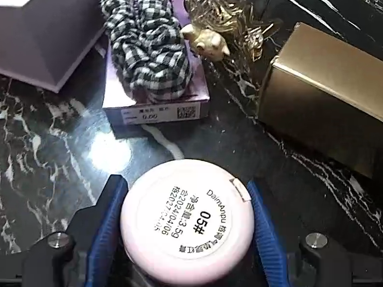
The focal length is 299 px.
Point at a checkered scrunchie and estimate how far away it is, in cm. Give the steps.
Pixel: (144, 34)
Opposite edges: (110, 47), (182, 30)
Span in the image = sqrt((182 - 110)**2 + (47 - 30)**2) = 74 px
Physical span ~ 3.4 cm
Depth = focal length * physical span / span in the image = 299 * 3.4 / 74 = 13.7 cm
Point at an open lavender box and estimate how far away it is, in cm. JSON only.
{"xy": [39, 30], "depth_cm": 13.1}
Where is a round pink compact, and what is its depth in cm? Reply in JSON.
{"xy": [187, 229], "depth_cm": 9.6}
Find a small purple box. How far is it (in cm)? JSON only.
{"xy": [158, 110], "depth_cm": 14.0}
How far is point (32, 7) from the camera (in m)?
0.122
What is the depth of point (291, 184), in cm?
12.9
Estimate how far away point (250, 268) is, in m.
0.107
